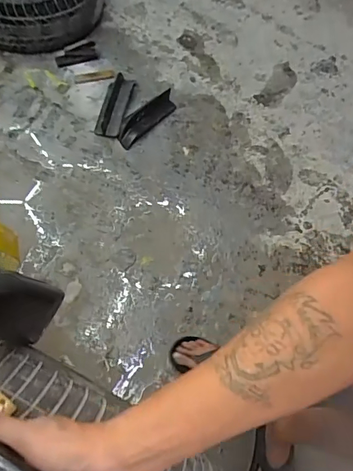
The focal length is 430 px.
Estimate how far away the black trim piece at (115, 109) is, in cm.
165.0
